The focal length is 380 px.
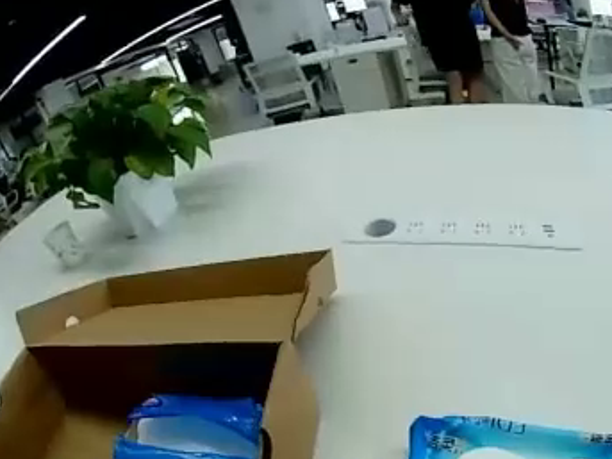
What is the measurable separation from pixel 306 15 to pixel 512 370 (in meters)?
5.50

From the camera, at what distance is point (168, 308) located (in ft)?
1.28

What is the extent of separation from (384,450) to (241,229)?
0.41m

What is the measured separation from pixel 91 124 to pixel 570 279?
67.6 cm

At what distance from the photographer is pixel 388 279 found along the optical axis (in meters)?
0.39

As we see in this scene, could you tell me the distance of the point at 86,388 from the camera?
310 mm

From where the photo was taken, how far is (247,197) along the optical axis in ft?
2.25

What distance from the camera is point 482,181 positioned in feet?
1.70

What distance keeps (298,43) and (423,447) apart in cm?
550.6

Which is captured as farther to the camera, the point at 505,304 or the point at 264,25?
the point at 264,25

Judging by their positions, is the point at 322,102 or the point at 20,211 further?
the point at 20,211

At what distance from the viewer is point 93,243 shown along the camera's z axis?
2.446 ft

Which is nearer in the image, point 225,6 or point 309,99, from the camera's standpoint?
point 309,99

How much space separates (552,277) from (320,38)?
539.1 cm

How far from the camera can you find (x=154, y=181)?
2.231ft

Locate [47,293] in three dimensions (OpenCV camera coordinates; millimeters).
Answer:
(-501, 109, 602)

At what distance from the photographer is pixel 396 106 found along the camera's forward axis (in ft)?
10.45

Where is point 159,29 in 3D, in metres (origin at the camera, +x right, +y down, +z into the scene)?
(-2.155, -3.276, 5.079)

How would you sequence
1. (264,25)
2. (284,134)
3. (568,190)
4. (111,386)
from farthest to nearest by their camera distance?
(264,25) → (284,134) → (568,190) → (111,386)

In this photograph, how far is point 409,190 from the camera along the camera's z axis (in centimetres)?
54.7

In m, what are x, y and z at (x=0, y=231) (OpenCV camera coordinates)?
(-3.887, -0.149, 3.718)

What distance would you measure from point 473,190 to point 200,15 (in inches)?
235.96

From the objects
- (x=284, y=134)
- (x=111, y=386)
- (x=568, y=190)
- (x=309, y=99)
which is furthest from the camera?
(x=309, y=99)
